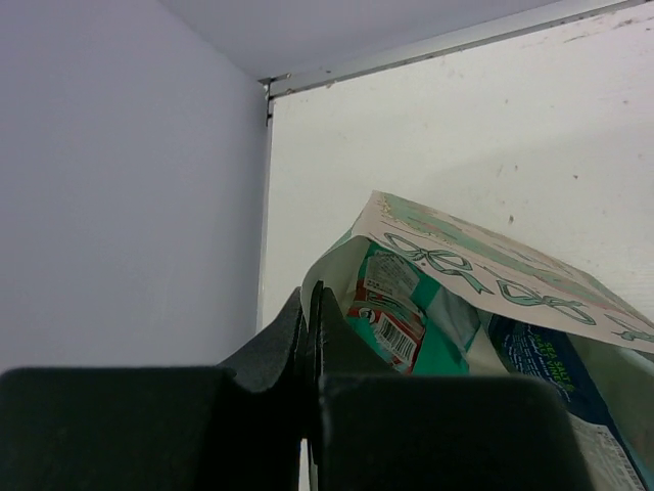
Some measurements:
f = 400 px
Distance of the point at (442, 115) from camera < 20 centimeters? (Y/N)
N
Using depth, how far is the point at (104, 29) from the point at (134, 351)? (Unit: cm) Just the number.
33.4
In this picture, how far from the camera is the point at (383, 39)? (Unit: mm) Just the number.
509
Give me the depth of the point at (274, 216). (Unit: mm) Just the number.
552
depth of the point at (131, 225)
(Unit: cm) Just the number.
42.2
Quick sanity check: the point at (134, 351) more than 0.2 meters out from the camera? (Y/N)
Y
